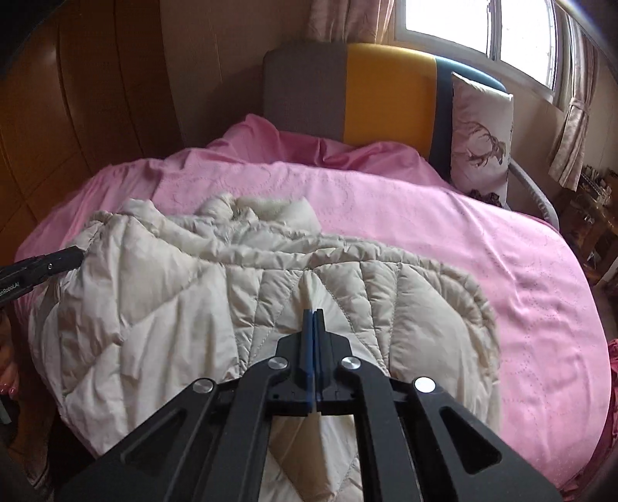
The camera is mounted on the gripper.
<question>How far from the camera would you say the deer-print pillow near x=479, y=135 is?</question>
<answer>about 65.2 cm</answer>
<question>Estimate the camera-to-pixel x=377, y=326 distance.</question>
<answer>about 15.8 cm</answer>
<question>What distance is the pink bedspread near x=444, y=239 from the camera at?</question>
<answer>about 30.6 cm</answer>
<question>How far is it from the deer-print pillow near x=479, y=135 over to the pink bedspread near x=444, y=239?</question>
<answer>about 73.2 cm</answer>
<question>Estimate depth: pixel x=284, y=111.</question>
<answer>about 88.5 cm</answer>
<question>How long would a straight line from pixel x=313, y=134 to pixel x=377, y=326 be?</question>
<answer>about 95.9 cm</answer>
